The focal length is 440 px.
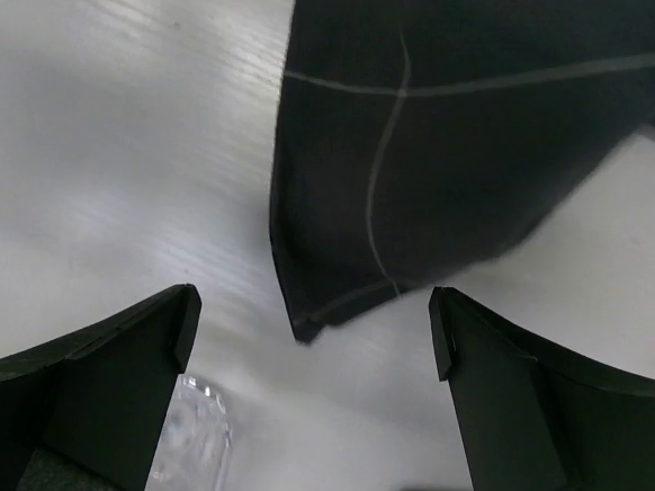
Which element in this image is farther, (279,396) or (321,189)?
(279,396)

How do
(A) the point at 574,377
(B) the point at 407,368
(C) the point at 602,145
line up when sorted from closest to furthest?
(A) the point at 574,377, (C) the point at 602,145, (B) the point at 407,368

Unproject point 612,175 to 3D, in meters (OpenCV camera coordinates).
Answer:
(0.121, -0.030, 0.185)

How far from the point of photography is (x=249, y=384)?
22.5 cm

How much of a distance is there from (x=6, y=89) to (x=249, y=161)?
0.362 ft

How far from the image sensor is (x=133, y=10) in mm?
178

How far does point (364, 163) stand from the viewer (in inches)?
7.45

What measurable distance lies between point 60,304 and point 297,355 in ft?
0.396

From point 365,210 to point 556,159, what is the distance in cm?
8.3

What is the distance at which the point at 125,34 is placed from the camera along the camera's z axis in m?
0.181

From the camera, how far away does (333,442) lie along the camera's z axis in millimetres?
232

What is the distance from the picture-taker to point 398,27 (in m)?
0.172

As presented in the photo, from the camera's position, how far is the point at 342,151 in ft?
0.617

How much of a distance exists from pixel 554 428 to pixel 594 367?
0.056 feet

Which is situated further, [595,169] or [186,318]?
[595,169]

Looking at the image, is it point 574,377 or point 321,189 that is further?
point 321,189

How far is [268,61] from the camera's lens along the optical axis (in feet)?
0.593

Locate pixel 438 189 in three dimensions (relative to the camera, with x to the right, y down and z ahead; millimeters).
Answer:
(48, -24, 190)

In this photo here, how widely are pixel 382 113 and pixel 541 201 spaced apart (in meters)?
0.079

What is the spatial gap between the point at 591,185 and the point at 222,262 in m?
0.167

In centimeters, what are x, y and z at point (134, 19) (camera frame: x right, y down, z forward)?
(-7.9, -9.3, 17.9)

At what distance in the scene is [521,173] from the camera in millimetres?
185

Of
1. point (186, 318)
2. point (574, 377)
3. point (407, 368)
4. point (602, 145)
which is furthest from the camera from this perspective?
point (407, 368)
